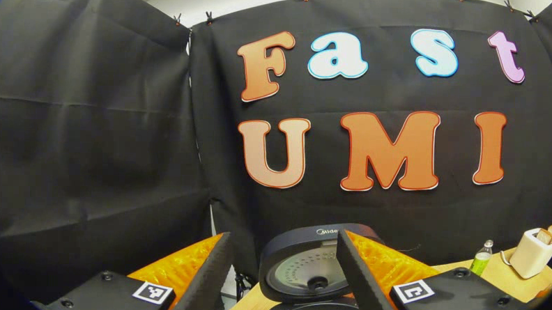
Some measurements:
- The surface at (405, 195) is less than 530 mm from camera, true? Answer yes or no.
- no
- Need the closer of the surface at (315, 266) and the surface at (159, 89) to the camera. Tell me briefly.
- Should be the surface at (315, 266).
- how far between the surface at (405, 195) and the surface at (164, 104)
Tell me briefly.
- 1048 mm or so.
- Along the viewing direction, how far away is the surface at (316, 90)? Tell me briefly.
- Its depth is about 799 mm.
